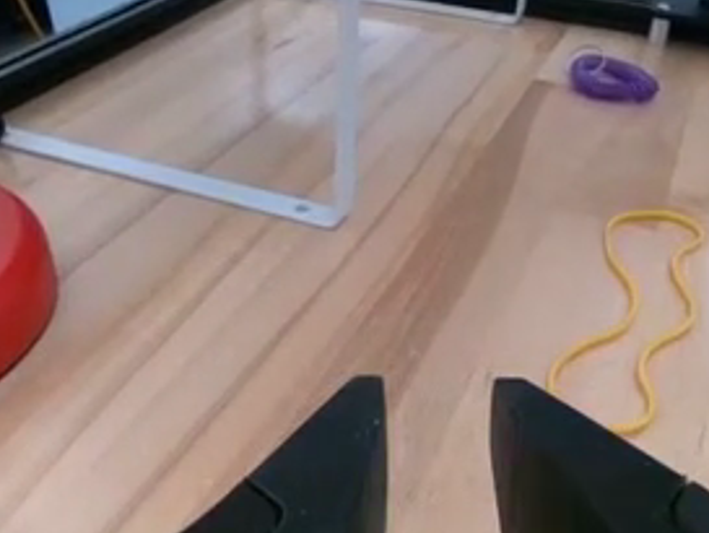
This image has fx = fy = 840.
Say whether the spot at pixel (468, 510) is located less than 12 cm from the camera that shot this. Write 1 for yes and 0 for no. 0
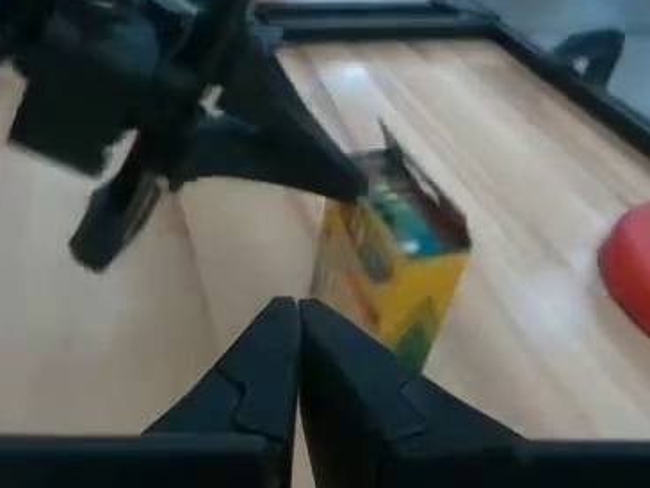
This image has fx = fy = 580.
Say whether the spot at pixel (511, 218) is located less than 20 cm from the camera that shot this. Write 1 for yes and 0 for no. 0
